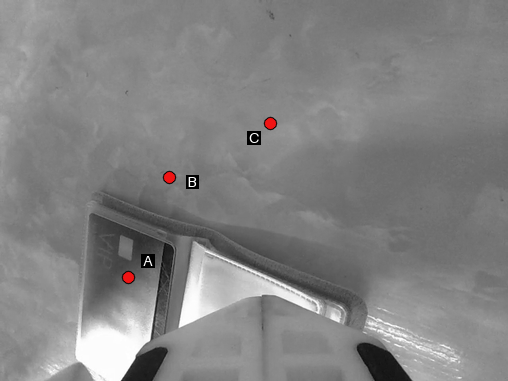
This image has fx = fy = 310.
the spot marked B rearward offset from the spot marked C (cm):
2.3
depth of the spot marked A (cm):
14.9
